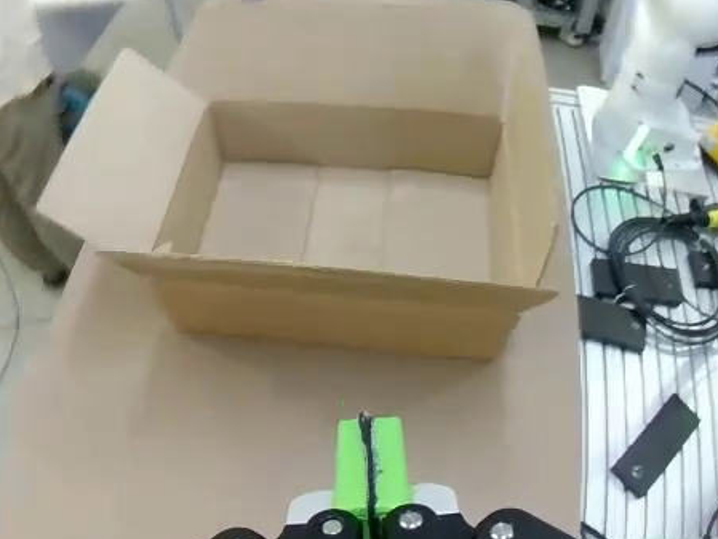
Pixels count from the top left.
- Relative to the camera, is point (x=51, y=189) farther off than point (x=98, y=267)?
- nope
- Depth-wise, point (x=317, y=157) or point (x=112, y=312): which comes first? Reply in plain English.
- Point (x=112, y=312), by the look of it.
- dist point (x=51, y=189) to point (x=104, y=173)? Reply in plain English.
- roughly 6.1 cm
